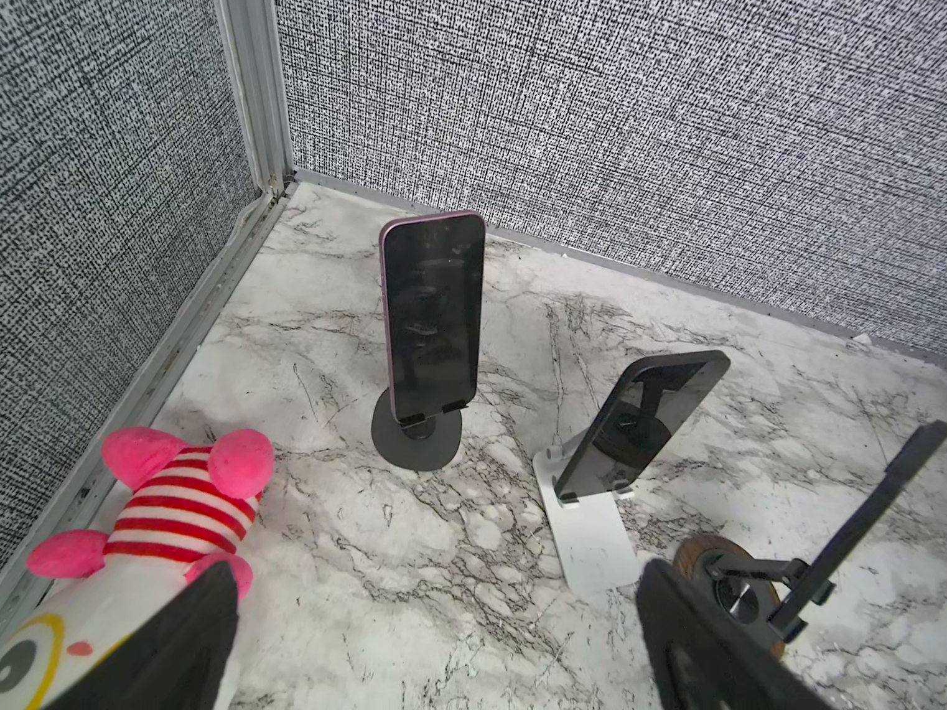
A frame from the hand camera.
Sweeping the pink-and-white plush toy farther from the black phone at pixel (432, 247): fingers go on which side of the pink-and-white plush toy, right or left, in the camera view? right
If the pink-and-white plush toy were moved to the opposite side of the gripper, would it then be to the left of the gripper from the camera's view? no
